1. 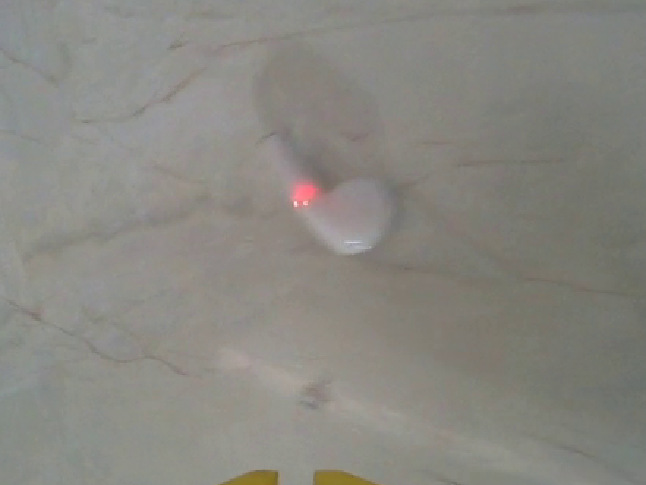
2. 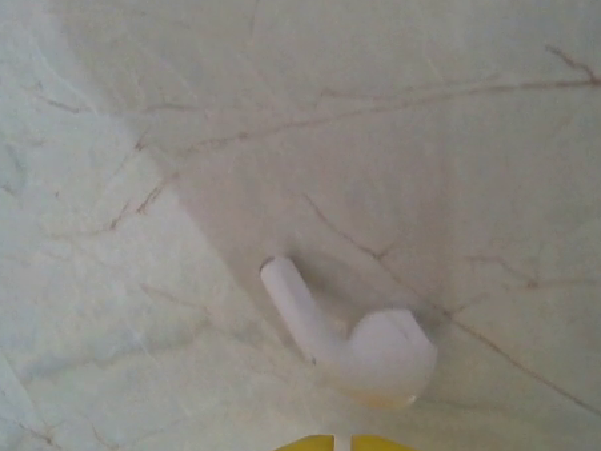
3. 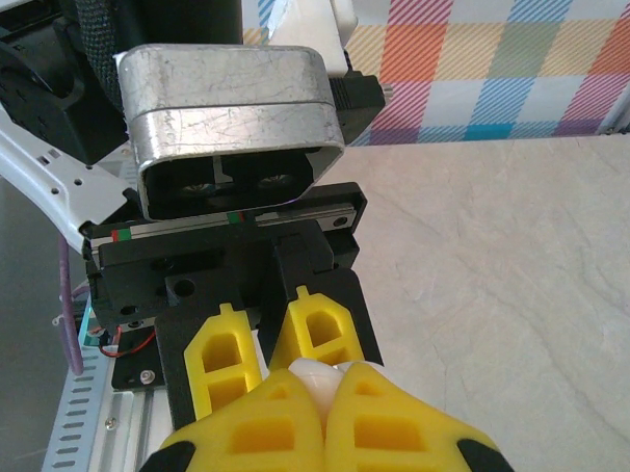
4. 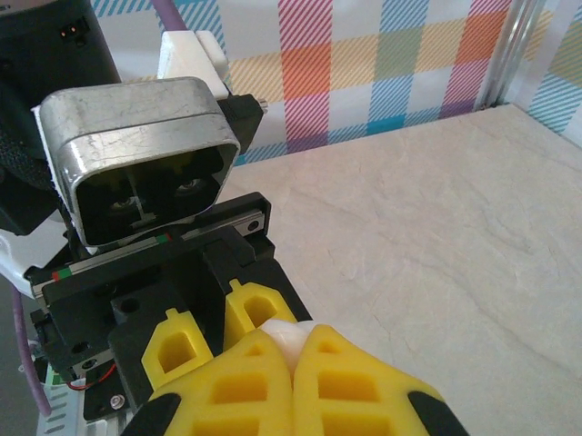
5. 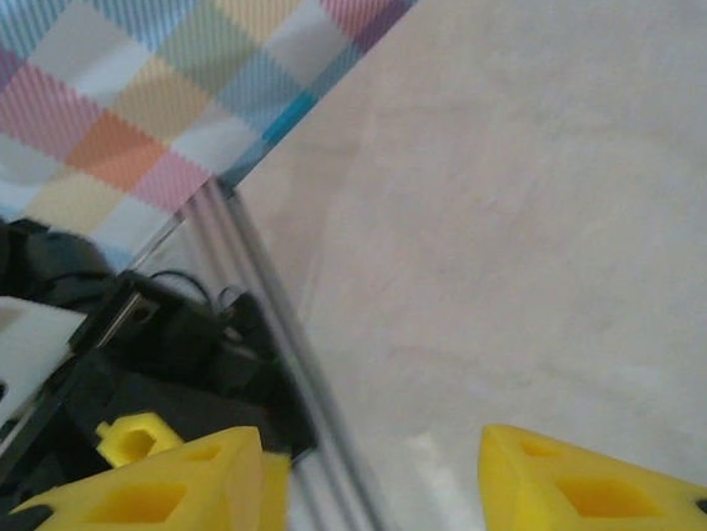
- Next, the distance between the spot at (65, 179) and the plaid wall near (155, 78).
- 0.170 m
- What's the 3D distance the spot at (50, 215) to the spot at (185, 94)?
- 0.233 m
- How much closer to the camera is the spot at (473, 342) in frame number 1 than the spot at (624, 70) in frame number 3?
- 0.545 m
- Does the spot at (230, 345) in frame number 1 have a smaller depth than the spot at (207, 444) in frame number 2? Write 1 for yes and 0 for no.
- 0
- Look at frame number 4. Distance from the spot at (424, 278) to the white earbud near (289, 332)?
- 0.412 m
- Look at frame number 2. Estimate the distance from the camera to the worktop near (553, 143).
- 0.071 m
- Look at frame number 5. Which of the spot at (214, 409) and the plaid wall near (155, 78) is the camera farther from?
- The plaid wall near (155, 78)
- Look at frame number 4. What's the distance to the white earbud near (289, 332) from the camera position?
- 0.088 m
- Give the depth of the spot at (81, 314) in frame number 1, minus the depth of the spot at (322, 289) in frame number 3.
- 0.029 m
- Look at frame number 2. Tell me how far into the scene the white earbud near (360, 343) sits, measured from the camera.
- 0.085 m
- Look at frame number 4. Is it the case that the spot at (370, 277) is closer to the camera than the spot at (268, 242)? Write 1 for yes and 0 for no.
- 0
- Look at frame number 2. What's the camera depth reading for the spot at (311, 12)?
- 0.081 m
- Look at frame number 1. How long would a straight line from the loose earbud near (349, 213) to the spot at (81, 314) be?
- 0.085 m
